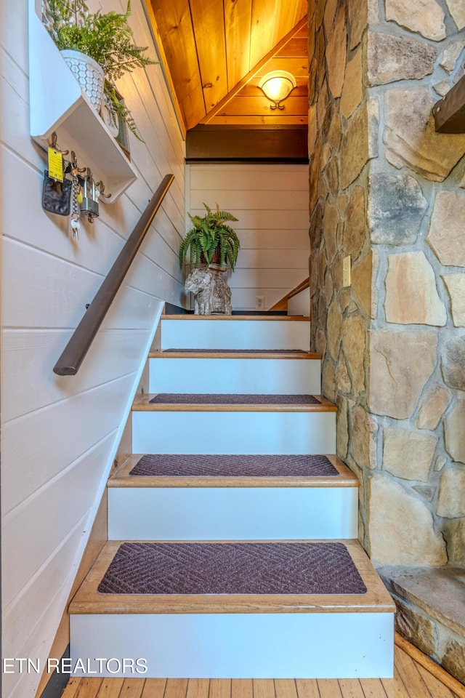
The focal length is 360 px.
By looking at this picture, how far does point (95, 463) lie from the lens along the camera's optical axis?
122 centimetres

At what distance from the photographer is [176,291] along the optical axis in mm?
2803

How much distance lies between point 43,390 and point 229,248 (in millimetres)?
2266

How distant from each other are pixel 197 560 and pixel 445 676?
0.78 meters

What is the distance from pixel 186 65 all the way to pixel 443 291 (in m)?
2.52

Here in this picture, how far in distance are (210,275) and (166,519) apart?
1.91m

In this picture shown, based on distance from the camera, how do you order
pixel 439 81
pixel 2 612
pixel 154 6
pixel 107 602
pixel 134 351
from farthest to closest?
pixel 154 6, pixel 134 351, pixel 439 81, pixel 107 602, pixel 2 612

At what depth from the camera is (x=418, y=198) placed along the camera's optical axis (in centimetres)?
121

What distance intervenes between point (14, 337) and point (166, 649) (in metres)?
0.96

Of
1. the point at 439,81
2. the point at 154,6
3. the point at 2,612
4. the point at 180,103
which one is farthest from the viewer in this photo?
the point at 180,103

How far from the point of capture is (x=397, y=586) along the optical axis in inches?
45.4

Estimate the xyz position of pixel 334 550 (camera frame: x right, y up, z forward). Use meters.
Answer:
(0.35, -0.69, 1.23)

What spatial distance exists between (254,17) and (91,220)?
262 centimetres

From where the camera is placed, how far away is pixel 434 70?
1.21 metres

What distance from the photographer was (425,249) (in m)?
1.21

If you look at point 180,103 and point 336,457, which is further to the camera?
point 180,103

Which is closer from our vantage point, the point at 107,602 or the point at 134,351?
the point at 107,602

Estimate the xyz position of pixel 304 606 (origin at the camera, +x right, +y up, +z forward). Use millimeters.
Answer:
(203, -723, 1003)

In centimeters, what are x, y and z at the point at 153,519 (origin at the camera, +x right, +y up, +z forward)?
(-28, -62, 129)

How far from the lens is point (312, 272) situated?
2.12 metres

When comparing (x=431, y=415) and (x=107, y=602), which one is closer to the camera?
(x=107, y=602)

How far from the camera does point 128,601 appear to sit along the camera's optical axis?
1.02 metres

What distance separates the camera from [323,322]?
6.06 feet
